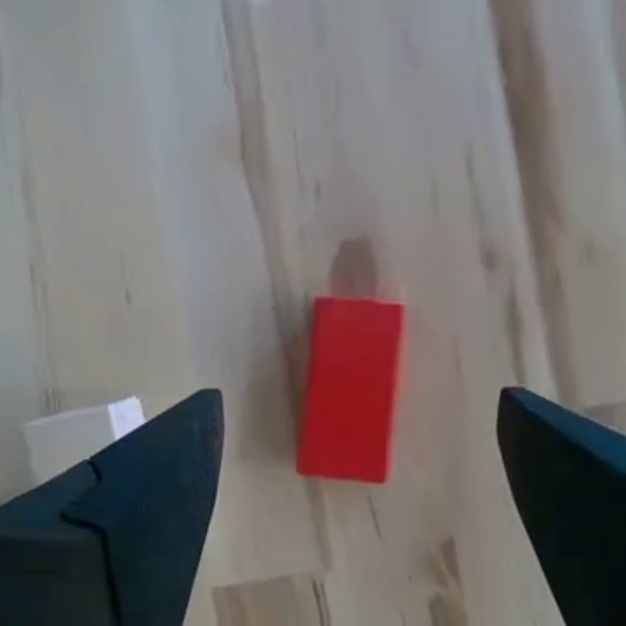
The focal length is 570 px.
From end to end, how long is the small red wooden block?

60mm

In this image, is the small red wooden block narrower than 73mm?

yes

